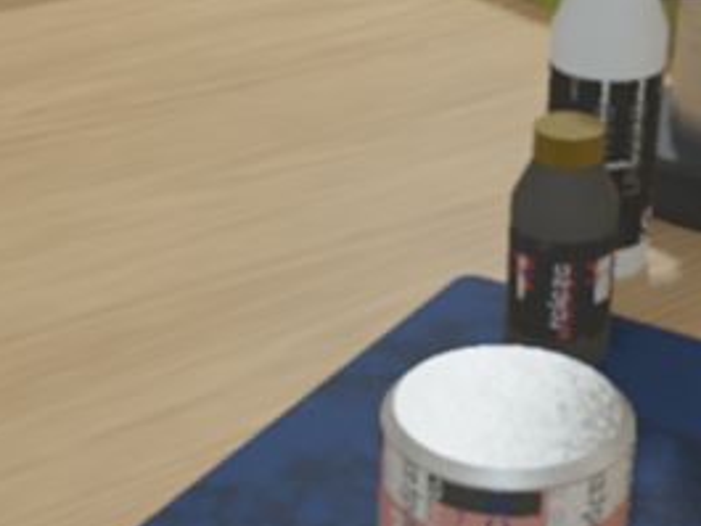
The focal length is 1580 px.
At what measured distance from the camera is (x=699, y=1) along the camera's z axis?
79.6cm

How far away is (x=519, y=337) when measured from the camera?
0.688 metres

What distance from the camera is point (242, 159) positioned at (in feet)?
2.941

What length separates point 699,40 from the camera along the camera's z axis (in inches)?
31.62

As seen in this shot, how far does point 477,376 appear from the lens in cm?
47.2
